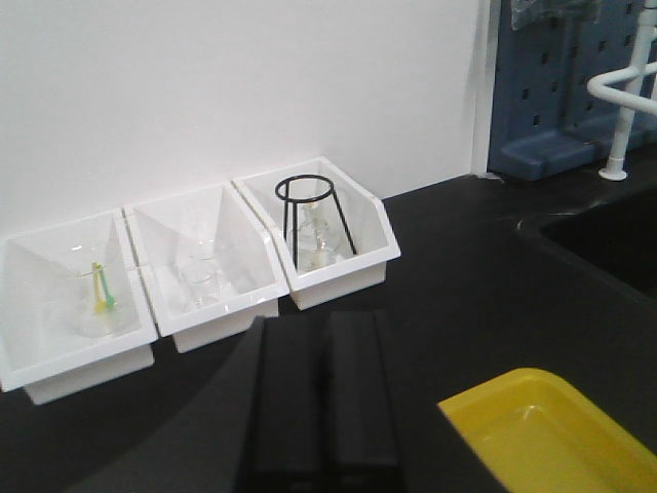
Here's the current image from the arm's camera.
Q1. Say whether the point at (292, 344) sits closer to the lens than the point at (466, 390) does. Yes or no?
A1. yes

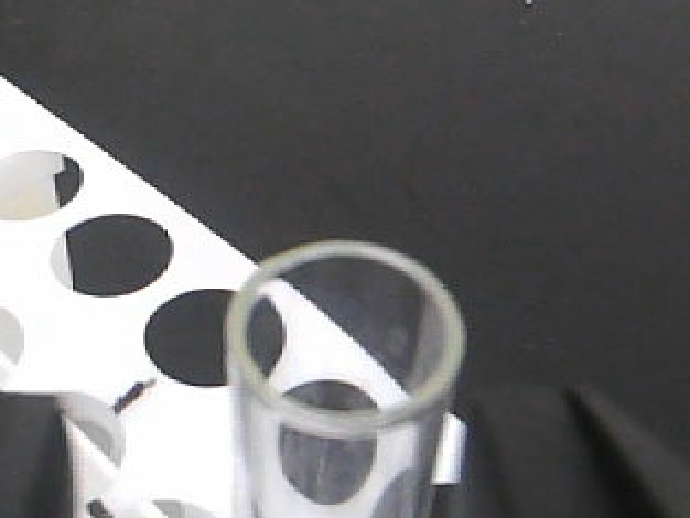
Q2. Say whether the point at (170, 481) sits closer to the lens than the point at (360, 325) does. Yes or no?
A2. no

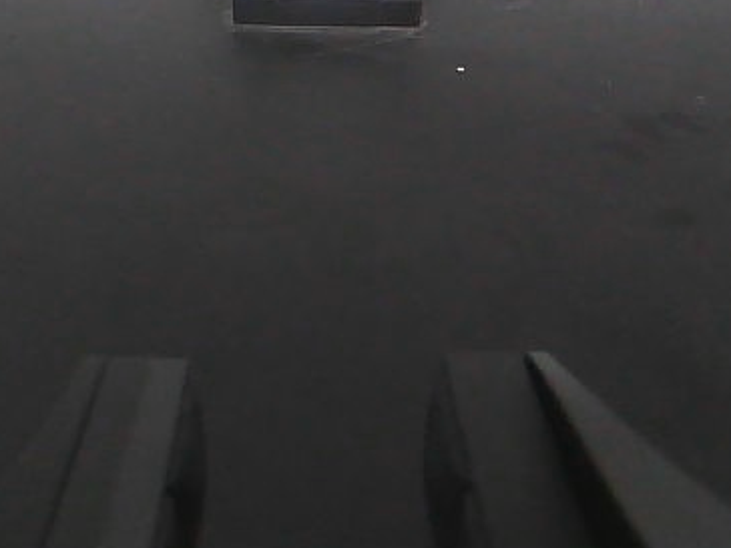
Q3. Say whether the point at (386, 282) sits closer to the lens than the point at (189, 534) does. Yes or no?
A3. no

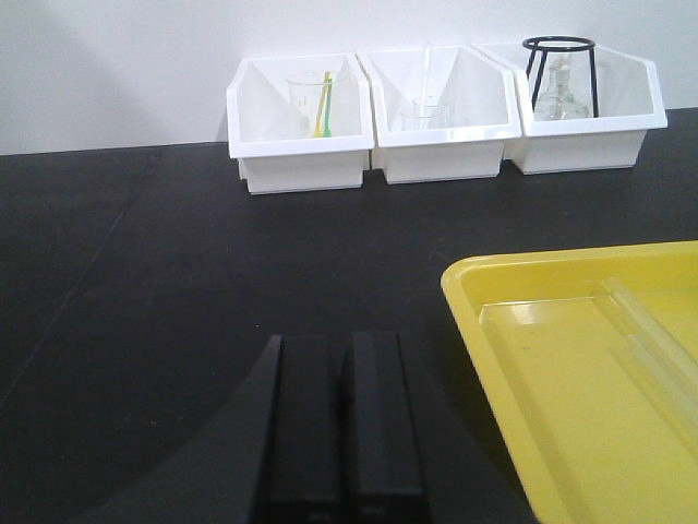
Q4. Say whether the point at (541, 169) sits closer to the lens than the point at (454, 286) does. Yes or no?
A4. no

